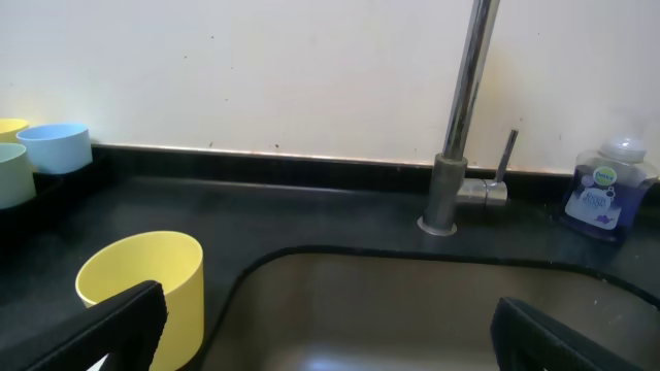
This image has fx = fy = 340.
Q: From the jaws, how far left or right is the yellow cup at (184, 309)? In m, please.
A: My estimate is 0.097 m left.
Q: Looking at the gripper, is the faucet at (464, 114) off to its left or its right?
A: Going by the photo, right.
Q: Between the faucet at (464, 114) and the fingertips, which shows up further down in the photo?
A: In the photo, the fingertips appear further down.
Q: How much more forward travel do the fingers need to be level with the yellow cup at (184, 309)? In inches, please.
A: 3.4 in in the pointing direction.
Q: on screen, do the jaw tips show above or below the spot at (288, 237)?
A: The jaw tips appear below the spot at (288, 237) in the camera image.
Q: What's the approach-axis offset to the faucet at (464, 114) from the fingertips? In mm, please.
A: 288 mm forward.
